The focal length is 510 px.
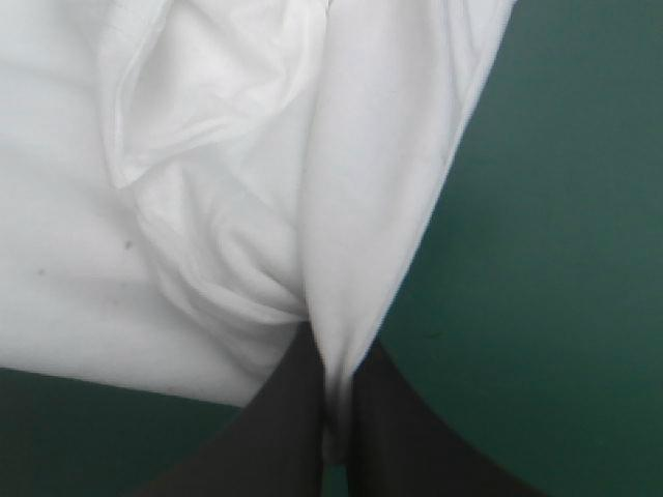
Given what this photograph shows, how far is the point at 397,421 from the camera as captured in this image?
0.08 meters

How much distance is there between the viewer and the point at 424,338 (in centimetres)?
23.9

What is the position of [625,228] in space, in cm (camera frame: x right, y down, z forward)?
(12.5, 0.2, 21.9)

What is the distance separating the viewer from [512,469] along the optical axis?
0.25 meters

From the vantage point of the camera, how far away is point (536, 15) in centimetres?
20.9

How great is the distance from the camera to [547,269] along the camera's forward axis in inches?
8.96

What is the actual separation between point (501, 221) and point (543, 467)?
0.399 feet

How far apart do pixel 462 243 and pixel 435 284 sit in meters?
0.02

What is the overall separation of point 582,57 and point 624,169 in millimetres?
49

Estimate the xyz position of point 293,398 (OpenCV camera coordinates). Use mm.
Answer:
(-6, 29, 85)

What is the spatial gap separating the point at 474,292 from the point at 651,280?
0.240ft

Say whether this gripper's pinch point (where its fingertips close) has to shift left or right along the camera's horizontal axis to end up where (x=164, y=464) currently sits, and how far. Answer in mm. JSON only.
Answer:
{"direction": "left", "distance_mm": 85}

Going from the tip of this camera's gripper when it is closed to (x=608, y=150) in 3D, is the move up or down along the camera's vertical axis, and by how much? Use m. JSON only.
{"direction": "up", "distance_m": 0.063}

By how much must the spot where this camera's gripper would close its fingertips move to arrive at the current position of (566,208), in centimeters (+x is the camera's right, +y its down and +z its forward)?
(10.0, -3.9, 9.9)

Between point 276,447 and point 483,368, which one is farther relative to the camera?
point 483,368

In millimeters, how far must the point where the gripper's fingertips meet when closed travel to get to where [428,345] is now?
127

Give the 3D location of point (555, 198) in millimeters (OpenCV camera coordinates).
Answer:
(97, -11, 221)

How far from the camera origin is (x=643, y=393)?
231 millimetres

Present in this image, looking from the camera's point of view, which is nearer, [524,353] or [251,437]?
[251,437]

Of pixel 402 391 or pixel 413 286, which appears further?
pixel 413 286

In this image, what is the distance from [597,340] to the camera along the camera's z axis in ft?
0.76

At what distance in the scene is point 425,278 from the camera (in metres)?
0.23

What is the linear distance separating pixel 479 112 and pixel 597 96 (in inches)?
1.84

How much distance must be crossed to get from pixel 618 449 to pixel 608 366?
42 mm

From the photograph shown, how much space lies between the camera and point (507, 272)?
0.23 meters
